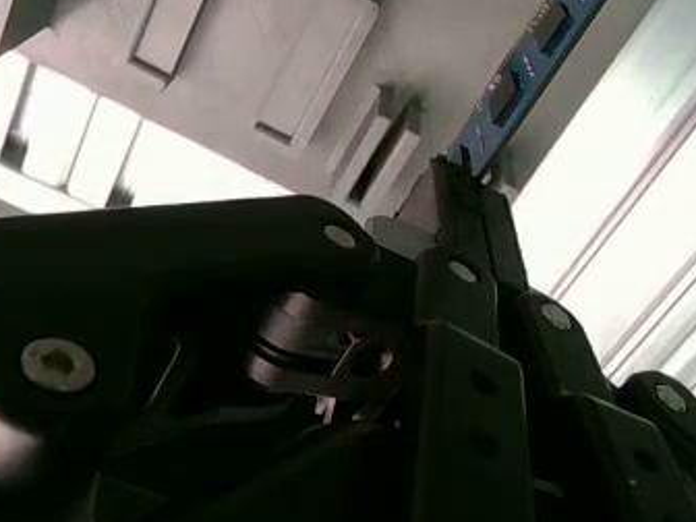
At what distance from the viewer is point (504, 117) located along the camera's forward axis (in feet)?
0.572

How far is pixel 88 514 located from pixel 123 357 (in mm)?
14

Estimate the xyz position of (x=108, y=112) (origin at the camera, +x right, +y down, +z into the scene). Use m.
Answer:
(-0.082, -0.051, 0.289)

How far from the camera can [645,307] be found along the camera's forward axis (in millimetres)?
308

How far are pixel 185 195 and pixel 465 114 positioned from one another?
0.349 ft

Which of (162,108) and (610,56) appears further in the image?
(162,108)

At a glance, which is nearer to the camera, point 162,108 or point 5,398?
point 5,398

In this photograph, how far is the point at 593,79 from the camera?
0.263 metres

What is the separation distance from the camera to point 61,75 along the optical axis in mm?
277

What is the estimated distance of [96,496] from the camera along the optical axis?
73 mm

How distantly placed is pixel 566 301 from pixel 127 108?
0.173m

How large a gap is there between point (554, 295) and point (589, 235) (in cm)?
2.8

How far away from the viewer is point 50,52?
10.76 inches

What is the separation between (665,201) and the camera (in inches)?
11.21

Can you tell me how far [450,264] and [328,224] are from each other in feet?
0.069

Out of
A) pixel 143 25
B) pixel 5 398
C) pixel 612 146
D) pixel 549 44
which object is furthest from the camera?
pixel 612 146

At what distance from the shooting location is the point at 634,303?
308 mm

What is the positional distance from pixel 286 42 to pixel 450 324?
0.590 ft

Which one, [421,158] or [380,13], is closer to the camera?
[380,13]

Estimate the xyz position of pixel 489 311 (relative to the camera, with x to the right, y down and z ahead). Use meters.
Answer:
(0.020, 0.007, 0.114)

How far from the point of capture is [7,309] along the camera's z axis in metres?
0.076

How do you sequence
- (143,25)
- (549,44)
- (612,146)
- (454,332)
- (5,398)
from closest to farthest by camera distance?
(5,398) < (454,332) < (549,44) < (143,25) < (612,146)

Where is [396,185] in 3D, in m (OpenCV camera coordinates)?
(0.017, -0.026, 0.283)
